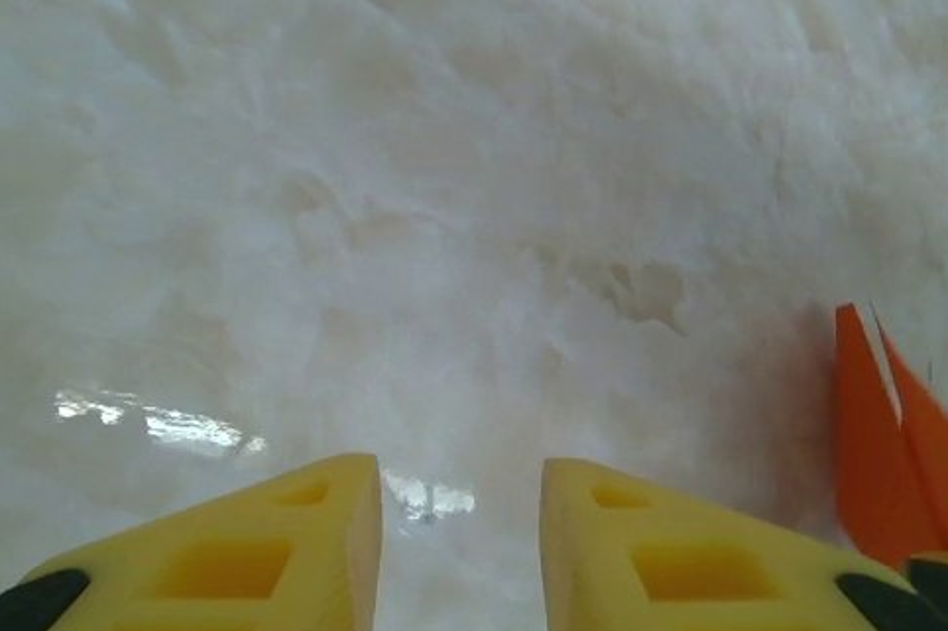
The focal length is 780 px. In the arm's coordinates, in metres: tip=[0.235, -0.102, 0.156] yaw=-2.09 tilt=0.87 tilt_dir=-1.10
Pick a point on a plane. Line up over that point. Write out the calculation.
Plane: at (888, 443)
Where the gripper would land: (170, 439)
Offset right in the image ≈ 0.260 m
Offset up in the image ≈ -0.004 m
Image right, in the arm's axes = (cos(yaw), sin(yaw)) = (cos(-2.09), sin(-2.09)) = (-0.496, -0.868)
Image up, in the arm's axes = (-sin(yaw), cos(yaw)) = (0.868, -0.496)
Move = offset right × image right + offset up × image up = 0.260 × (-0.496, -0.868) + (-0.004) × (0.868, -0.496) = (-0.132, -0.224) m
New position = tip + move = (0.235, -0.102) + (-0.132, -0.224) = (0.103, -0.326) m
Length of the move = √((-0.132)² + (-0.224)²) = 0.260 m
Lined up before the move (within 0.02 m)? 0.260 ≥ 0.02, so no
